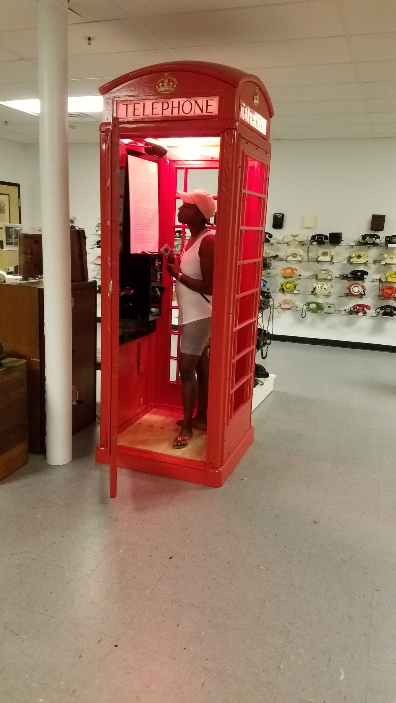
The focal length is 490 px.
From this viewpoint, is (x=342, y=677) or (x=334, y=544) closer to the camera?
(x=342, y=677)

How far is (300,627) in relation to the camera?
1.99 meters

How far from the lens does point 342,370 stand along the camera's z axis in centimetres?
599

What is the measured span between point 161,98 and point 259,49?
1.41 m

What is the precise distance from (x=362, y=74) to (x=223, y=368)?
2913 millimetres

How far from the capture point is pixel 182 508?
2.78 meters

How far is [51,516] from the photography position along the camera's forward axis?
266cm

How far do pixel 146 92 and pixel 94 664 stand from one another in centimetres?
278

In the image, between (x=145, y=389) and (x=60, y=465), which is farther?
(x=145, y=389)

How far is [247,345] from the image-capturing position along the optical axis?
3.42 meters

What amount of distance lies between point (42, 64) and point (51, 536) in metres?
2.60

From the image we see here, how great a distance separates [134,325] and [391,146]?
16.3 feet

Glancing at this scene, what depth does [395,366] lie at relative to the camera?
246 inches

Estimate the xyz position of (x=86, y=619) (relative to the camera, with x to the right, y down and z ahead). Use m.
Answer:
(-0.45, 1.08, 1.97)

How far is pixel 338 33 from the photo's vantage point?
3.26 meters

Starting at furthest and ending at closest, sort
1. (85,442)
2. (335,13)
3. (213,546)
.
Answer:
(85,442) → (335,13) → (213,546)

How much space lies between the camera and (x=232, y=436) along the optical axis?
3.25 metres

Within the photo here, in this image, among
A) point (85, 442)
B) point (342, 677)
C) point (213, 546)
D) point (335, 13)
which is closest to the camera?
point (342, 677)

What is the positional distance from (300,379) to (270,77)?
9.99 ft

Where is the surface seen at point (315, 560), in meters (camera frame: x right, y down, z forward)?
(0.58, 1.04, 2.42)

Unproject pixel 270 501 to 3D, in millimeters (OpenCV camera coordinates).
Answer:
(437, 899, 2930)

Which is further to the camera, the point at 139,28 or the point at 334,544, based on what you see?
the point at 139,28

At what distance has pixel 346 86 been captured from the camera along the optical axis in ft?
14.3
